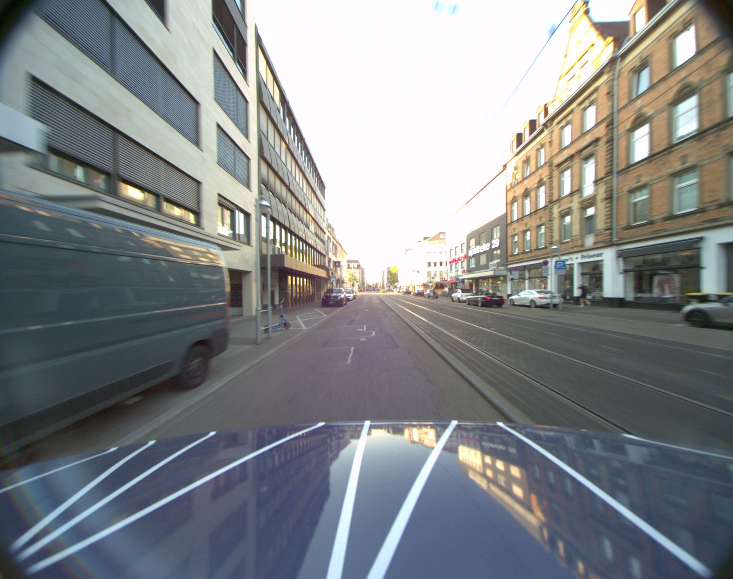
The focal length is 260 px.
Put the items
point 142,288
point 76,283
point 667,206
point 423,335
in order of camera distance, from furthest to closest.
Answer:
point 667,206 → point 423,335 → point 142,288 → point 76,283

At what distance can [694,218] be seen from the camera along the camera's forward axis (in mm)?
12934

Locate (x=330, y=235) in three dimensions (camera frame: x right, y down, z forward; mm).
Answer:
(-6210, -9471, 42609)

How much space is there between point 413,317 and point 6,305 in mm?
12839

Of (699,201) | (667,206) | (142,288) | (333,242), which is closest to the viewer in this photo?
(142,288)

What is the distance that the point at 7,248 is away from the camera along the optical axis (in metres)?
2.02

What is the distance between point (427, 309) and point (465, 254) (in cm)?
3039

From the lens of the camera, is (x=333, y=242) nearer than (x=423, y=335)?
No

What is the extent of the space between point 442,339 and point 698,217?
625 inches

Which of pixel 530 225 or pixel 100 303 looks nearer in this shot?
pixel 100 303

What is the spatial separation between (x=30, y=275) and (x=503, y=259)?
35.7m

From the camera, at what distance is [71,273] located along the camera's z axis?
2435 mm

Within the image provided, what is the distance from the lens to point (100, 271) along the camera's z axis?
2707 millimetres

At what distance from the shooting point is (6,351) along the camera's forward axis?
1967 mm

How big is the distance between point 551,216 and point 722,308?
16176 millimetres

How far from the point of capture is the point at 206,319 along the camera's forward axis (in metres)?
4.40

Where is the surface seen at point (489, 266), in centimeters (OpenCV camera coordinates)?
(1512, -325, 3193)

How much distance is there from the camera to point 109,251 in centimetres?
281

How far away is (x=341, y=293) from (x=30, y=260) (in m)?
21.9

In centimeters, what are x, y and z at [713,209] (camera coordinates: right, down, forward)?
(1644, -397, 1225)

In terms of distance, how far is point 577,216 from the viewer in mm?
20071

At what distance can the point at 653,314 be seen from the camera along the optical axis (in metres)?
13.8
